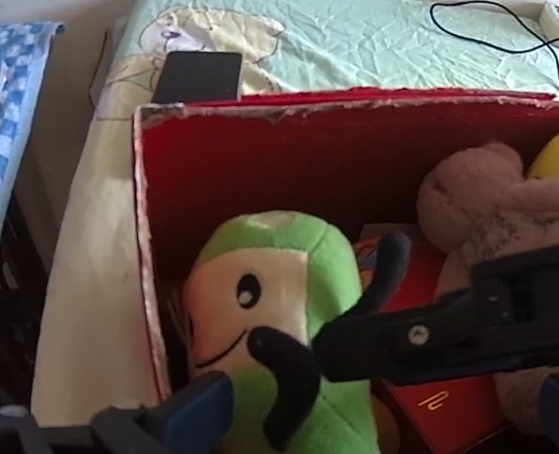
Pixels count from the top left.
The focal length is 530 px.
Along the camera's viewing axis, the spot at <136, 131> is 208 millimetres out.
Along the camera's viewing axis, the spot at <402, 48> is 542 millimetres out.
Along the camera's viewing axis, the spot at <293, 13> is 567 millimetres out.
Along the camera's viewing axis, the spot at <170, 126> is 226 millimetres out.
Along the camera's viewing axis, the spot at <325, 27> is 552 millimetres out.
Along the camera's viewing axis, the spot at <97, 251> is 329 millimetres out.
